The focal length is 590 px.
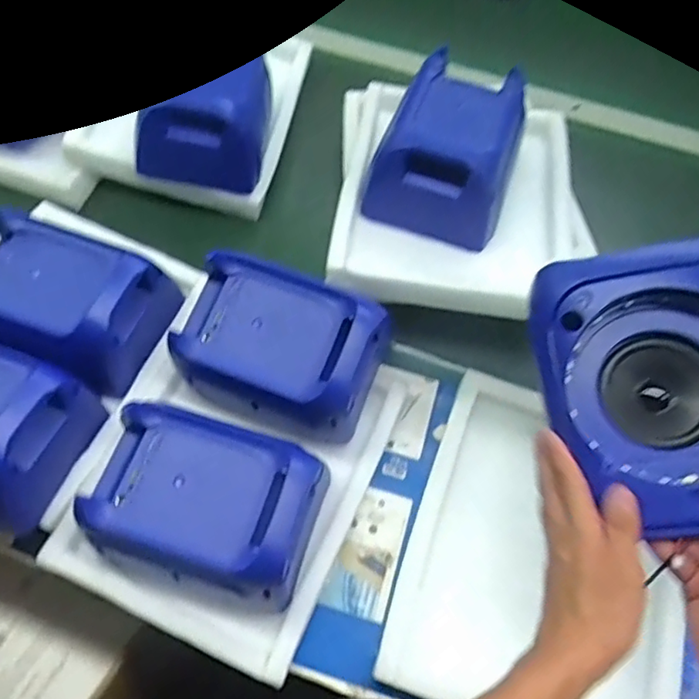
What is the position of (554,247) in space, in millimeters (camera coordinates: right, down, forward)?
(251, -125, 724)

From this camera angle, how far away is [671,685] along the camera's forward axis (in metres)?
0.577

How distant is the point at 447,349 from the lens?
0.893 m

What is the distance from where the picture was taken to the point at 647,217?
961 millimetres

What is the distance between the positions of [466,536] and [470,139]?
0.452 m

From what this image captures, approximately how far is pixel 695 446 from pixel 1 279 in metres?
0.723

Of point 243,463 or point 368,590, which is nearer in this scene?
point 243,463

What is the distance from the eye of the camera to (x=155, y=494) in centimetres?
58.6

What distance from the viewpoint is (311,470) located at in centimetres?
60.2

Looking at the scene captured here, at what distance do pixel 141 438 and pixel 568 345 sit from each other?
0.425 meters

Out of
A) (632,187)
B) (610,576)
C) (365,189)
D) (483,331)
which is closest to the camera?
(610,576)

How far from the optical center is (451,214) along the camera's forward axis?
2.300 feet

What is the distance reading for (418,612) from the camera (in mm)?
614

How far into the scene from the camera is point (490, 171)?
2.249ft

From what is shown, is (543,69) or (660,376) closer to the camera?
(660,376)

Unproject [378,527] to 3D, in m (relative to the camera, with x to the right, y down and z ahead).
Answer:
(0.033, 0.205, 0.688)

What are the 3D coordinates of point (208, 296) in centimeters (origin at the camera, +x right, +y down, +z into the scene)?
(-16.1, -6.0, 67.8)

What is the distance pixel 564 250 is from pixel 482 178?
13.9 centimetres

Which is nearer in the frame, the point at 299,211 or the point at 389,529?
the point at 389,529

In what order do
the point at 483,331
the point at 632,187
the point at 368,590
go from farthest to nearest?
the point at 632,187
the point at 483,331
the point at 368,590

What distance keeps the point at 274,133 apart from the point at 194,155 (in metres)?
0.167

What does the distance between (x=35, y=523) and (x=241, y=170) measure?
503 mm

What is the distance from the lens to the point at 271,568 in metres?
0.539
